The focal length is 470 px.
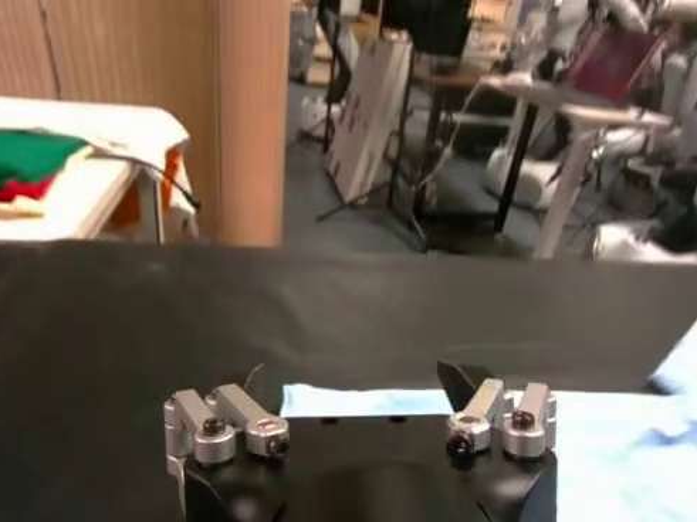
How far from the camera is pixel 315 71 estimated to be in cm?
513.3

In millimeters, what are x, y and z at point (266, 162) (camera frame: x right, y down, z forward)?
(-257, -306, 1440)

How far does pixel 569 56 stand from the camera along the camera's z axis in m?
2.569

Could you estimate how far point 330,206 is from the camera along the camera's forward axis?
8.588ft

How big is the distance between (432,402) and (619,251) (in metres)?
1.981

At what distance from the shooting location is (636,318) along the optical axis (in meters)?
0.464

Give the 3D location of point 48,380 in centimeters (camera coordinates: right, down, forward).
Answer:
(-20.6, 8.2, 31.1)

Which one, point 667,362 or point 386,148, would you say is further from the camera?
point 386,148

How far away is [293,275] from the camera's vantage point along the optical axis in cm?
45.8

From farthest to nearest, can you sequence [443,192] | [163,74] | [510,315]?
[443,192] > [163,74] > [510,315]

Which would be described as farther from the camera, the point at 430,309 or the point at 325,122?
the point at 325,122

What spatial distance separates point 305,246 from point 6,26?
1333 mm

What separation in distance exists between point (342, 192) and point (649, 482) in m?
2.492

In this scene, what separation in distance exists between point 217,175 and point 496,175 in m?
1.882

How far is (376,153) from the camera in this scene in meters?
2.497

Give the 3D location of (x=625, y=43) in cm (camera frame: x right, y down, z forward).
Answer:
(95.5, -75.2, 162.3)

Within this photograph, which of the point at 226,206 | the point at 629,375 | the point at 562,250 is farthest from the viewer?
the point at 562,250

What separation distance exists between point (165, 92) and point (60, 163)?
109.6cm

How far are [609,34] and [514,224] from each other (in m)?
1.128

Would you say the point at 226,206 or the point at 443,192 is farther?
the point at 443,192

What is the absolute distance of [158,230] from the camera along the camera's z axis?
3.331 feet

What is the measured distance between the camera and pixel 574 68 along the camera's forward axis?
5.927 ft

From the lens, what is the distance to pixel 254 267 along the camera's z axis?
18.19 inches
